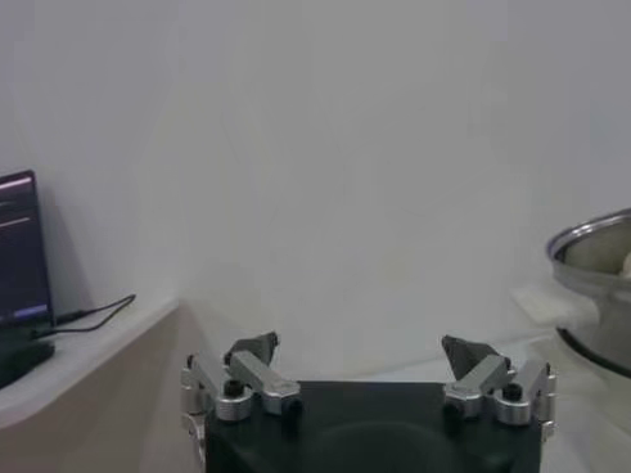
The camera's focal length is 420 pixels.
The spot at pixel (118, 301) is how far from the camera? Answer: 28.8 in.
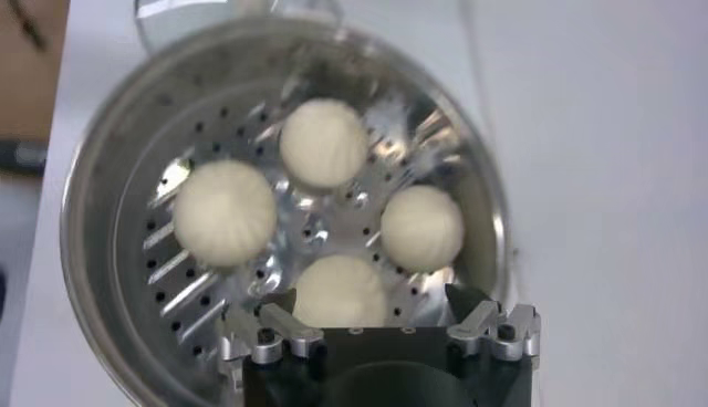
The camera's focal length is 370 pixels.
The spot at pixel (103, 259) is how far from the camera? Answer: 9.0 in.
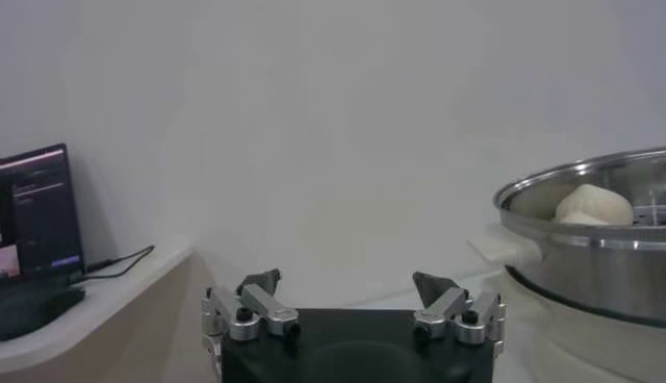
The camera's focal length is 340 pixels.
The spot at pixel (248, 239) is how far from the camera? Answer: 26.9 in.
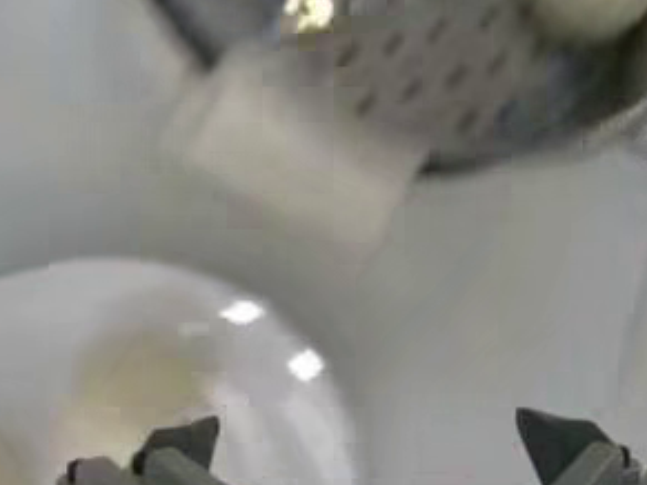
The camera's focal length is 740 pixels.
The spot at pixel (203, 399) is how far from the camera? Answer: 17.5 in.
